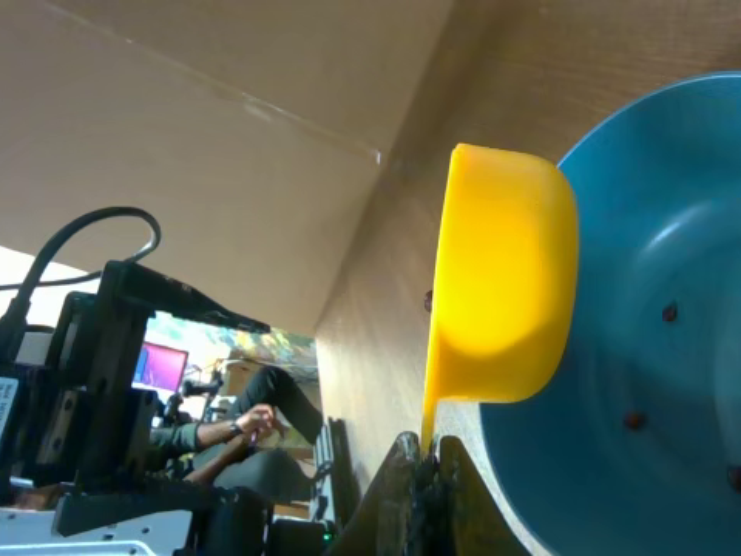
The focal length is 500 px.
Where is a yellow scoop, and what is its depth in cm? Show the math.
Position in the image: (507, 249)
Endpoints: (494, 400), (516, 154)
Size in the image = sqrt((516 - 494)^2 + (400 - 154)^2) = 247 px
Physical size ≈ 5.3 cm
Depth = focal length * physical size / size in the image = 500 * 5.3 / 247 = 10.7 cm
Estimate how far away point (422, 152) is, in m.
0.760
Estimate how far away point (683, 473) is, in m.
0.196
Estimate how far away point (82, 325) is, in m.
0.262
